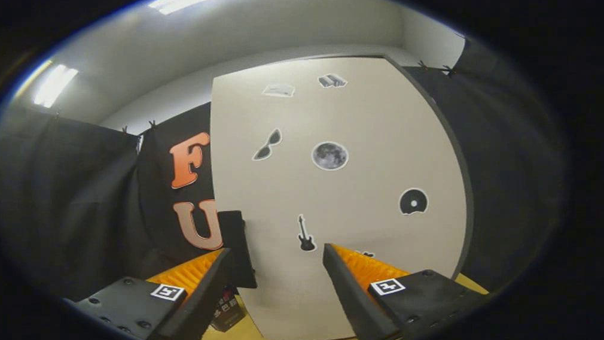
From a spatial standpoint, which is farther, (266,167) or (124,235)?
(124,235)

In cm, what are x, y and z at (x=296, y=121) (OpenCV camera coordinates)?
(-0.6, -7.5, 25.9)

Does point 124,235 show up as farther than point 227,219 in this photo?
Yes

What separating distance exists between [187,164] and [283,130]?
0.822m

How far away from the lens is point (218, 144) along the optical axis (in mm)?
262

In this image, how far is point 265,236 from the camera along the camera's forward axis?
0.222 metres

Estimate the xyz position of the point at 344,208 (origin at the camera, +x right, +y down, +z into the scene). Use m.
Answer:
(0.051, 0.051, 0.222)

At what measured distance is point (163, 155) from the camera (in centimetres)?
93.1

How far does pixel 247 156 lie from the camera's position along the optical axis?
0.826 ft

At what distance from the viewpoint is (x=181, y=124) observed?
0.960m

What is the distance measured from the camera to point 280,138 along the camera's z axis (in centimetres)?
25.4

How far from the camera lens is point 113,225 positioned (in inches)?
26.41

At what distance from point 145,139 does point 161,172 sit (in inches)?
14.45

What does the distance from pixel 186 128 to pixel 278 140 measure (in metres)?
0.939

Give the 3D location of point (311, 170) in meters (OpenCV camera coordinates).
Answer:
(0.011, 0.000, 0.239)

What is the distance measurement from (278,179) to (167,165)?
97.8 cm

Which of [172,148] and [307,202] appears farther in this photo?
[172,148]

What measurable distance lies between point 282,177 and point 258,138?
0.071m

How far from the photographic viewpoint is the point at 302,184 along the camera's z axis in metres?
0.235

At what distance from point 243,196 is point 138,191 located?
1141mm

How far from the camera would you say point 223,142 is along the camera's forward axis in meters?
0.262
